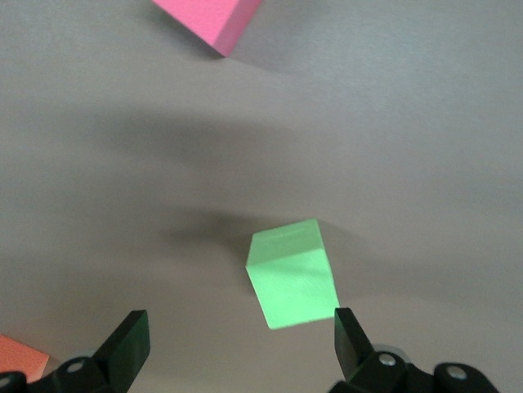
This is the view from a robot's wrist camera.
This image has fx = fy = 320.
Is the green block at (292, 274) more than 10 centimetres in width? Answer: no
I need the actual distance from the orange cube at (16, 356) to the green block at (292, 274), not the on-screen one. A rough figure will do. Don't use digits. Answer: thirty-three centimetres
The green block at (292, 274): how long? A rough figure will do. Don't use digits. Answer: eight centimetres
